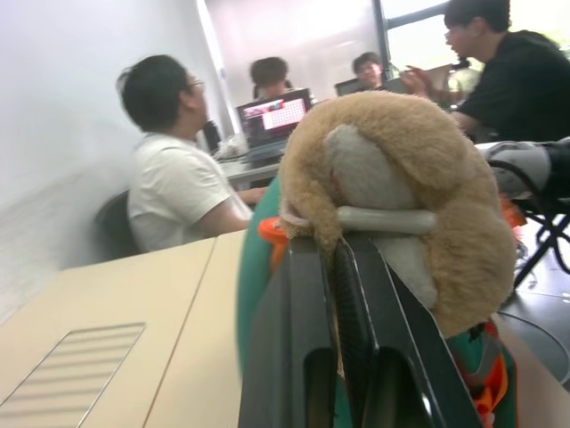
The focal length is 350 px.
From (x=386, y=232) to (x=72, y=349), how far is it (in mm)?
535

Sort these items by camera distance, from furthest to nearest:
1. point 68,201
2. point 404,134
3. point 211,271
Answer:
point 68,201 → point 211,271 → point 404,134

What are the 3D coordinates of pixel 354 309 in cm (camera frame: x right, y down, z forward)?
(1.3, 1.8, 6.7)

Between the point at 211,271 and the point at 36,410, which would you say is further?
the point at 211,271

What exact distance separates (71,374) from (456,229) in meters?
0.505

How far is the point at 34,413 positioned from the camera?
390 millimetres

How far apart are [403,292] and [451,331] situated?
0.041 metres

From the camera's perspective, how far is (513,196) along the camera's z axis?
328mm

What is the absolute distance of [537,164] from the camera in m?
0.328

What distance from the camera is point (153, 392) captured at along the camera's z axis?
0.387 metres

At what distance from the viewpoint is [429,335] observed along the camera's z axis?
0.062m

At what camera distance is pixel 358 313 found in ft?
0.214

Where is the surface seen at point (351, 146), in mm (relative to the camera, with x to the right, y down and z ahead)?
(18, -18, 94)

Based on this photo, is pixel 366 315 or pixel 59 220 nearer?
pixel 366 315

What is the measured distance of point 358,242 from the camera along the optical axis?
0.086 meters

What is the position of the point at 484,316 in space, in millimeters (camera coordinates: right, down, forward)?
(56, 29, 98)

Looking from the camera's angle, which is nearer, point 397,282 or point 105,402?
point 397,282

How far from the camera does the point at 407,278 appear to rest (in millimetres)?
94

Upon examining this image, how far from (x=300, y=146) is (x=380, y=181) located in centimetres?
2.4

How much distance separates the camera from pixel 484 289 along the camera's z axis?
9.5 centimetres

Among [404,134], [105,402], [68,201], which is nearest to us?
[404,134]

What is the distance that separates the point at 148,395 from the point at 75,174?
2.354ft

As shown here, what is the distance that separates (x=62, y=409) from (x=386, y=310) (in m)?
0.464
